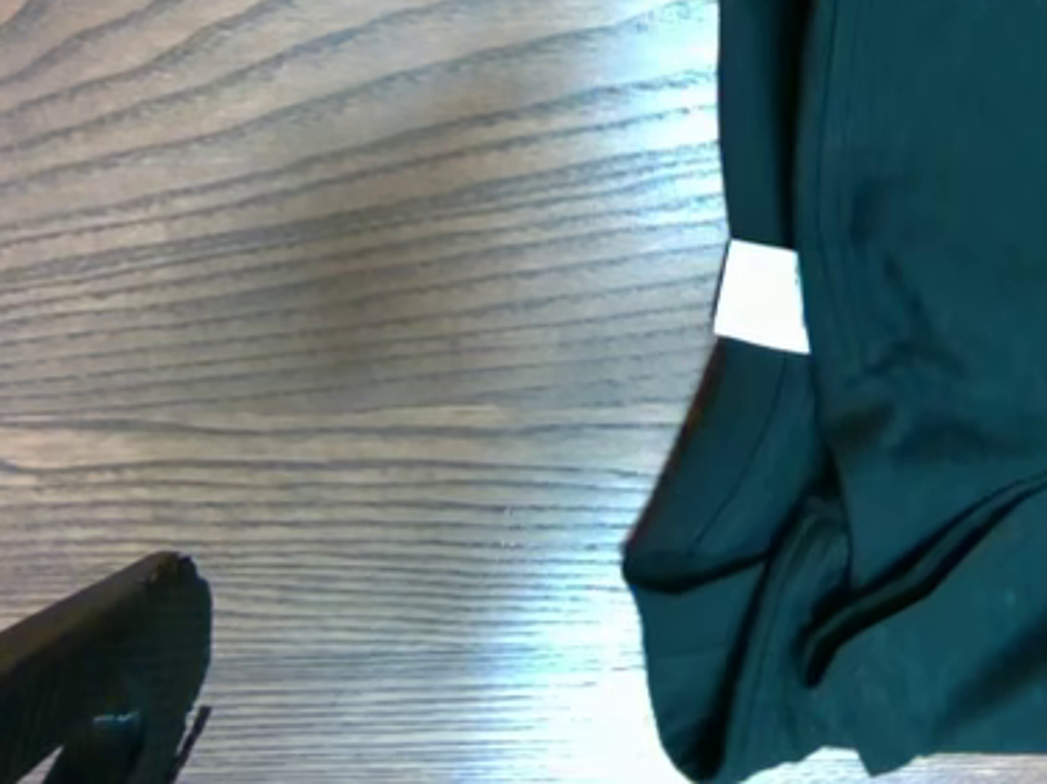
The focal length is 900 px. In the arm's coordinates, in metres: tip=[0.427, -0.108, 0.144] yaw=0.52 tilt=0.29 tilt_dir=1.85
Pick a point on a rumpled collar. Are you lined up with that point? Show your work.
Rumpled collar: at (818, 380)
Spot straight below the gripper: (597, 317)
Gap right in the picture ≈ 0.060 m
Gap up in the picture ≈ -0.017 m
Picture right, in the arm's axes = (cos(yaw), sin(yaw)) = (cos(0.52), sin(0.52)) = (0.868, 0.497)
Picture up, in the arm's axes = (-sin(yaw), cos(yaw)) = (-0.497, 0.868)
Move = gap right · picture right + gap up · picture up = 0.060 · (0.868, 0.497) + (-0.017) · (-0.497, 0.868) = (0.061, 0.015) m
Target = tip + move = (0.427, -0.108) + (0.061, 0.015) = (0.488, -0.093) m
Length of the move = √(0.061² + 0.015²) = 0.063 m
Lined up (within 0.02 m)? 0.063 ≥ 0.02, so no
